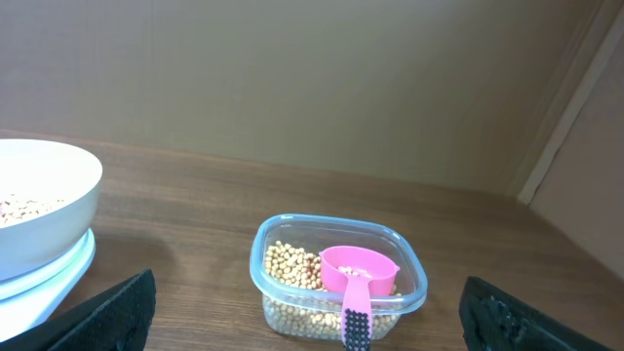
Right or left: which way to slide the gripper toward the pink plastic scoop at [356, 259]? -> Should be right.
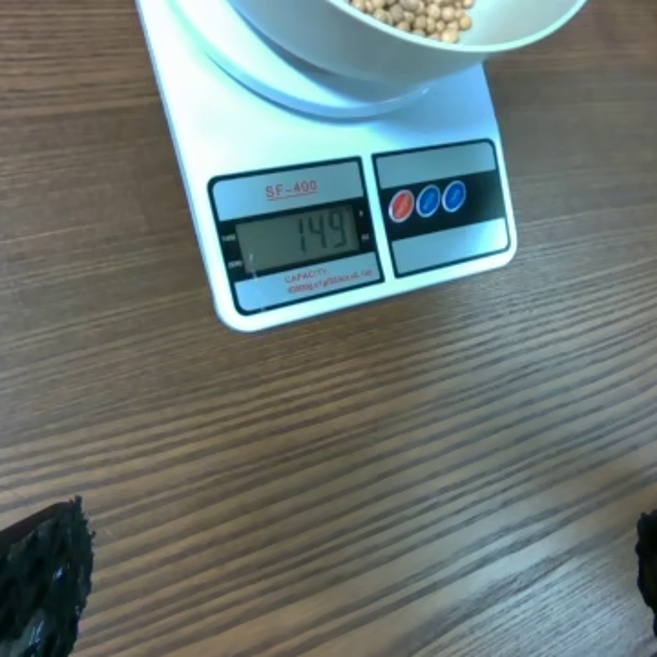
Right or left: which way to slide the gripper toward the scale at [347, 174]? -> Should be left.
